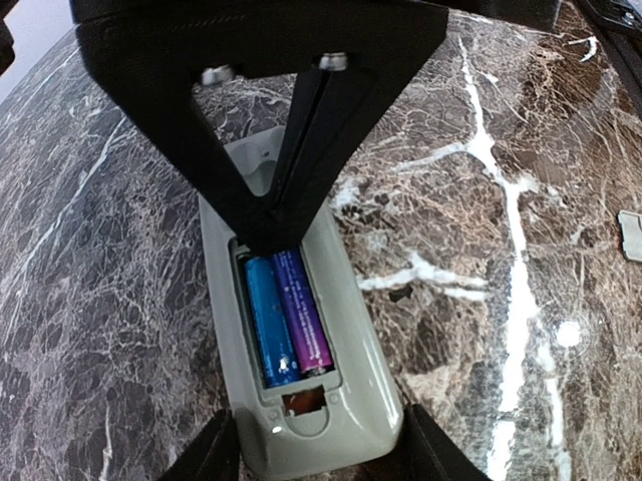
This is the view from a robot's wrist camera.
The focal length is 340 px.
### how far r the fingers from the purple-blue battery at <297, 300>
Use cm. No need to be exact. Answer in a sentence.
From the end effector fingertips to the purple-blue battery at <297, 300> it is 4 centimeters.

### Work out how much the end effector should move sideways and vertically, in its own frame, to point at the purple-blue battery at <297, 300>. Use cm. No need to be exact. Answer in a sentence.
The in-plane displacement from the gripper axis to the purple-blue battery at <297, 300> amounts to 1 centimeter left and 3 centimeters up.

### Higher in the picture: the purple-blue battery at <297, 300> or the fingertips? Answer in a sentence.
The purple-blue battery at <297, 300> is higher in the picture.

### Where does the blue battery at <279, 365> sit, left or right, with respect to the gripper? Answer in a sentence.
The side of the gripper that the blue battery at <279, 365> is on is the left.

